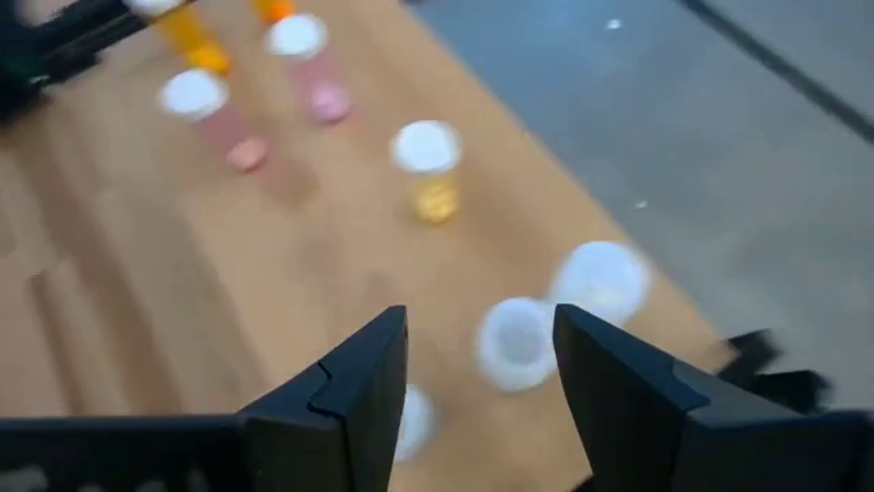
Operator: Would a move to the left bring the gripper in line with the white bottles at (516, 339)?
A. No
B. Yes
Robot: A.
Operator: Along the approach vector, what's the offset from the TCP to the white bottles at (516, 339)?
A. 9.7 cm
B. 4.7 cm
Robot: B.
